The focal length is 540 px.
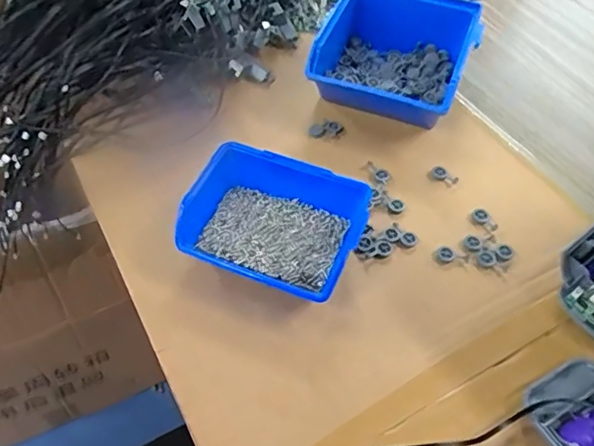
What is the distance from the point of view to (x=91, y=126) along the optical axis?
42.6cm

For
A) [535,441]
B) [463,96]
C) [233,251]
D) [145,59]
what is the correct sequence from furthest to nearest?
[463,96] → [145,59] → [233,251] → [535,441]

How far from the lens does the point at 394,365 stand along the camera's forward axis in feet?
1.077

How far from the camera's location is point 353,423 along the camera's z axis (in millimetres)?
304

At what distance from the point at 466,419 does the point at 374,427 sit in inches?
2.10

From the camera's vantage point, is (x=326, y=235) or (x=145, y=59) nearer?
(x=326, y=235)

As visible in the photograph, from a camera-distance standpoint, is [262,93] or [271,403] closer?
[271,403]

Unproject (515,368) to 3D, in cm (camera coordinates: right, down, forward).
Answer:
(13.2, 8.7, 33.1)

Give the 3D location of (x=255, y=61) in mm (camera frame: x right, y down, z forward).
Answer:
(-38, -144, 480)

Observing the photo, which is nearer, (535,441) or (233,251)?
(535,441)

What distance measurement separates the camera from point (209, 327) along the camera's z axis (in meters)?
0.334

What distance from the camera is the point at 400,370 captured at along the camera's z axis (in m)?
0.326

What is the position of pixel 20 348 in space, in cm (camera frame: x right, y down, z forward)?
(-40.1, 18.1, 76.3)

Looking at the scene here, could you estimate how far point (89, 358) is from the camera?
2.816ft

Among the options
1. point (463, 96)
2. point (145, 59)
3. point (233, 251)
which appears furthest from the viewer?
point (463, 96)

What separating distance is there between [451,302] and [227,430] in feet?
0.541

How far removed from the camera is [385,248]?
0.378 metres

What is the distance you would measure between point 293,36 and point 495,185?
24.7cm

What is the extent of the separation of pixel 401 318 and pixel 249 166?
0.470ft

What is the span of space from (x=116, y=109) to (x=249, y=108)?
11.2 centimetres

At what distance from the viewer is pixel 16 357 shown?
0.775 meters

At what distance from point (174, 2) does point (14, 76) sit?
0.161 metres

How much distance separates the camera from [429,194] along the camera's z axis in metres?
0.418
